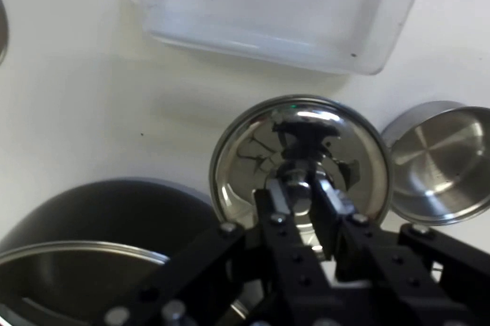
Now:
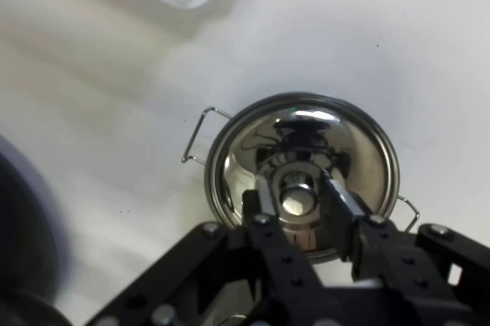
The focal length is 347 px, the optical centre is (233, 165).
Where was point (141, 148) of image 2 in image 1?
hidden
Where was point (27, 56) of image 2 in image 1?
[214, 129]
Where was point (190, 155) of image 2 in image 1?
hidden
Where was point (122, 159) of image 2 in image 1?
hidden
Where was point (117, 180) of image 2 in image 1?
hidden
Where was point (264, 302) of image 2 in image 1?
on the gripper
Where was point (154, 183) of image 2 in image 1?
hidden
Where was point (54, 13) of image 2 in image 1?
[234, 95]
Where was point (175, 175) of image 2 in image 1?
hidden
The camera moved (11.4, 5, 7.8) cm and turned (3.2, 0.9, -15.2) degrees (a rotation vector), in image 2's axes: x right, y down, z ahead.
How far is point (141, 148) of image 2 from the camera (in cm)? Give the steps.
Same point in image 1: hidden, so can't triangulate
Estimated depth: about 22.9 cm
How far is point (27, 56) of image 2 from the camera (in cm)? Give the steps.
Same point in image 1: (214, 129)
Lens distortion: small
With the camera's turn undone = (214, 129) rotated by (-3.2, -0.9, 15.2) degrees = (216, 144)
Disparity in x = 216 - 27 = 189 px
Pixels from centre = 216 - 233 = -17 px
Depth = (focal length * move right - pixels from centre * move ahead) / disparity = (347 * 11.4 - (-17) * 7.8) / 189 = (3955.8 - (-132.6)) / 189 = 4088.4 / 189 = 21.6 cm
